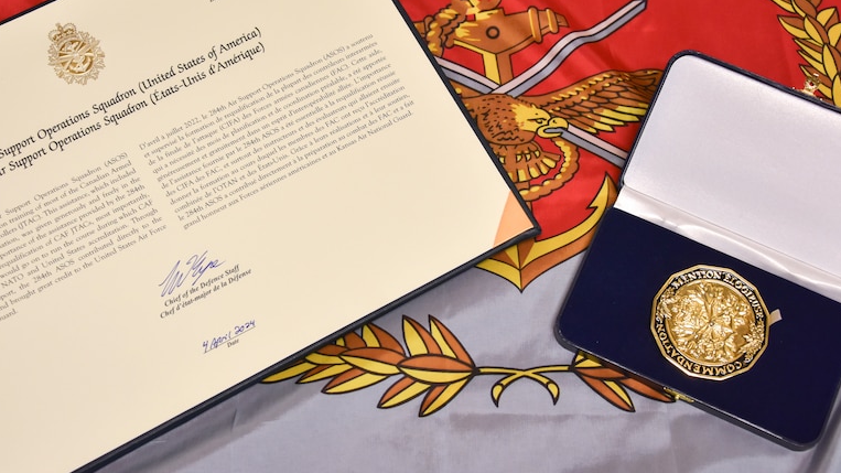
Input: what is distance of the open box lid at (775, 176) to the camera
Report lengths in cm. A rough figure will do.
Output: The depth is 52 cm.
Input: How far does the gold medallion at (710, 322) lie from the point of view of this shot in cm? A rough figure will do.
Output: That's 50 cm.
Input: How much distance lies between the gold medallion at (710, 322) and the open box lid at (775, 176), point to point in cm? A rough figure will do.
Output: My estimate is 8 cm.
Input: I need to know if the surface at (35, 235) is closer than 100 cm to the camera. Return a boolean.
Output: True
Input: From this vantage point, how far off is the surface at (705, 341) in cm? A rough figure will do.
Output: That's 49 cm.
